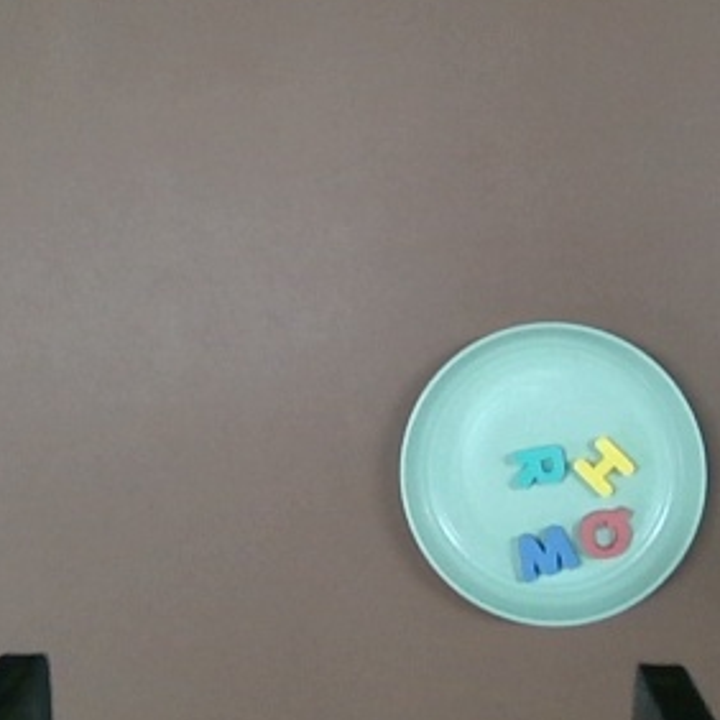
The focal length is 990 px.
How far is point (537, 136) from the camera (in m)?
0.68
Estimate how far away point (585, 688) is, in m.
0.67
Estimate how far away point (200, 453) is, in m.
0.70
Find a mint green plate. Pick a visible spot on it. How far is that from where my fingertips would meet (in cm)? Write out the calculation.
Where the fingertips would meet: at (344, 714), depth: about 16.4 cm
Mint green plate: at (532, 386), depth: about 67.3 cm
Ahead = object depth - fingertip depth = 67.3 - 16.4 = 50.9 cm
Right of the fingertips: about 9.6 cm
Down from the fingertips: about -3.1 cm
Straight-line distance = sqrt(ahead^2 + right^2 + down^2) = sqrt(50.9^2 + 9.6^2 + (-3.1)^2) = 51.9 cm
